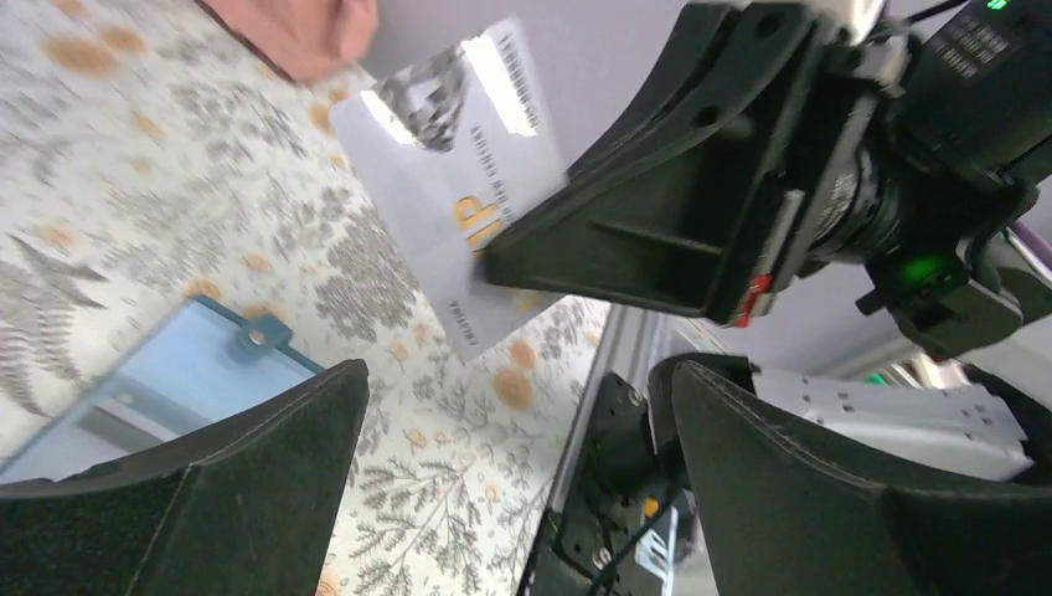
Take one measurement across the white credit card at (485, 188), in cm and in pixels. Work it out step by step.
Physical span ≈ 5.2 cm
Endpoints: (392, 237), (556, 152)
Apparent span = √((556 − 392)² + (237 − 152)²) = 185 px
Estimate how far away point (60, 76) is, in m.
0.35
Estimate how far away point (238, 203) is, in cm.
38.6
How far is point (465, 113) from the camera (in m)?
0.13
